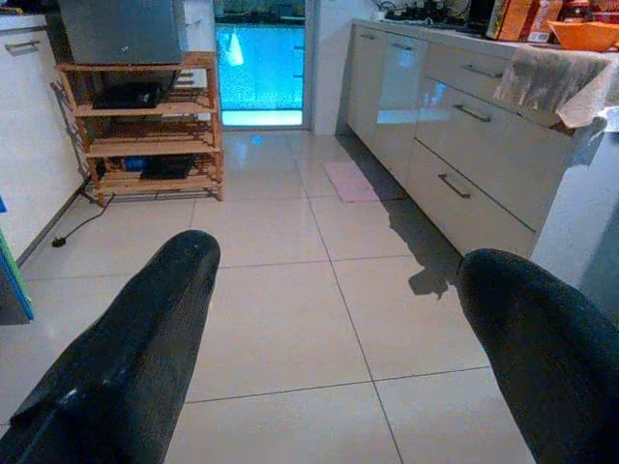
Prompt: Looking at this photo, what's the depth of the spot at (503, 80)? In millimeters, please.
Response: 1002 mm

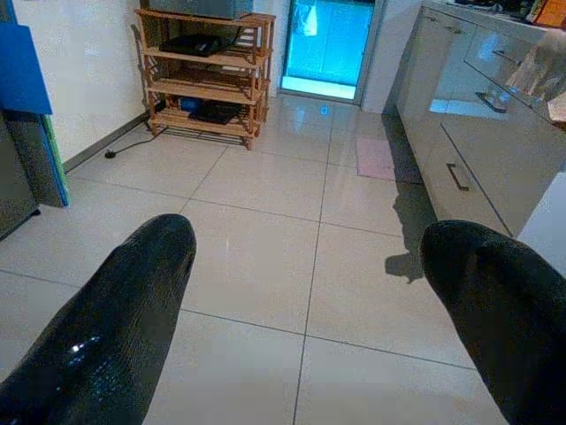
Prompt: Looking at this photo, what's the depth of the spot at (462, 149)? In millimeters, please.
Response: 1149 mm

